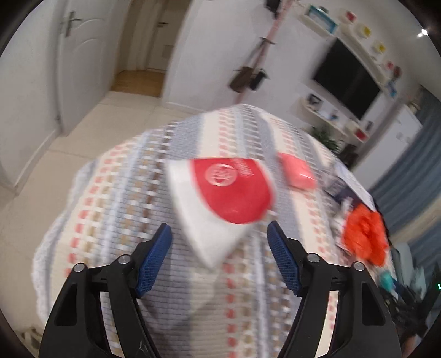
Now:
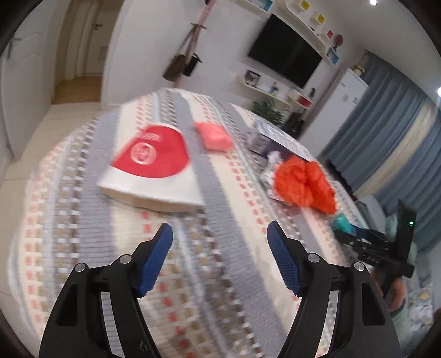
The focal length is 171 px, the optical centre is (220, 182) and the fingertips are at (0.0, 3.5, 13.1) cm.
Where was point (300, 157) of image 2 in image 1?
[366, 206]
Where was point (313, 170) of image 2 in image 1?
[376, 222]
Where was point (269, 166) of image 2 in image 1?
[341, 212]
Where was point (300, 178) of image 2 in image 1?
[365, 229]
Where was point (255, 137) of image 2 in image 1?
[332, 179]
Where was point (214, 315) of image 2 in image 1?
[267, 332]
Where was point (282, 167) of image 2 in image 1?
[353, 216]
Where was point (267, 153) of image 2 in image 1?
[341, 198]
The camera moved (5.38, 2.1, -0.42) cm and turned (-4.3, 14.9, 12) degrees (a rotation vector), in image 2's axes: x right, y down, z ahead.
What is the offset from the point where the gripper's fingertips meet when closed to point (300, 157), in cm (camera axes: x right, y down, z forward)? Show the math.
Match in image 1: (366, 206)
Lens distortion: too large to triangulate
Depth: about 29.7 cm
Right of the camera: about 15.1 cm
Down from the camera: about -4.8 cm
From the fingertips = (right, down, depth) - fingertips = (15.1, -4.8, 29.7) - (0.0, 3.5, 13.1) = (15.1, -8.3, 16.6) cm
Would closing now pinch that exact spot? no
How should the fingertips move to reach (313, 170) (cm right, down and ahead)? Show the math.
Match in image 1: (376, 222)
Lens distortion: too large to triangulate
Depth: about 25.7 cm
Right of the camera: about 15.7 cm
Down from the camera: about -2.0 cm
From the fingertips = (right, down, depth) - fingertips = (15.7, -2.0, 25.7) - (0.0, 3.5, 13.1) = (15.7, -5.5, 12.6) cm
Would closing now pinch that exact spot? no
